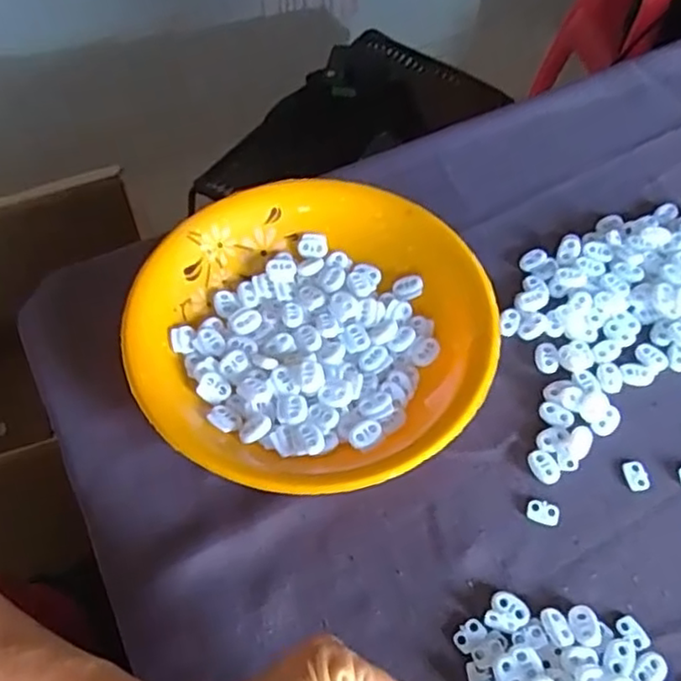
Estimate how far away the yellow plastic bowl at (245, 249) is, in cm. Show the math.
Edge pixels: (121, 342), (501, 342)
Actual span ≈ 26.0 cm
Apparent span = 501 - 121 = 380 px
Focal length ≈ 660 px
Depth = focal length · actual span / apparent span = 660 · 26.0 / 380 = 45.2 cm
